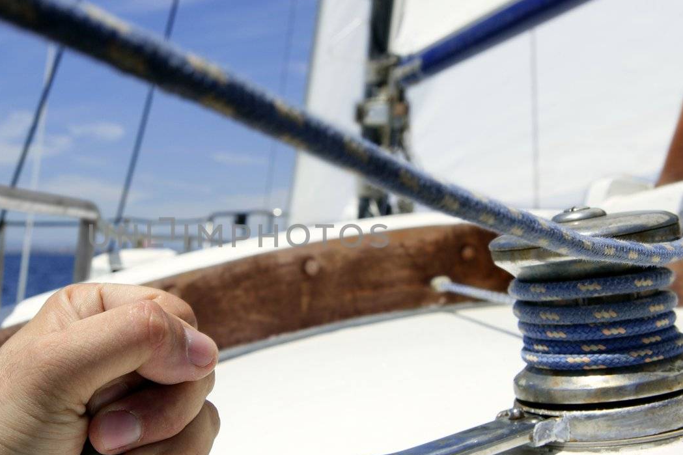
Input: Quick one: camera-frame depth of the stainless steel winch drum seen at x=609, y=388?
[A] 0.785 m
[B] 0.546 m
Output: B
